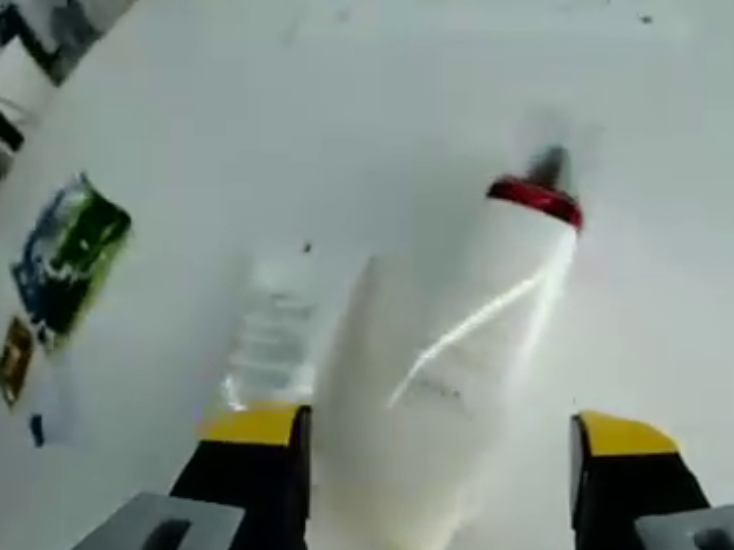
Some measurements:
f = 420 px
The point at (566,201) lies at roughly 135 mm from the camera.
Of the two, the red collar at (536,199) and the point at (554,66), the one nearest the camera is the red collar at (536,199).
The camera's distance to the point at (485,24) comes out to 240 mm.
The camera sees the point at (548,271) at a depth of 126 mm.
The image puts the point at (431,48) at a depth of 241 mm.
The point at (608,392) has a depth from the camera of 135 mm.
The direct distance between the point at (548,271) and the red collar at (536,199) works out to 27 mm.
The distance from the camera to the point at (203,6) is 397 mm.
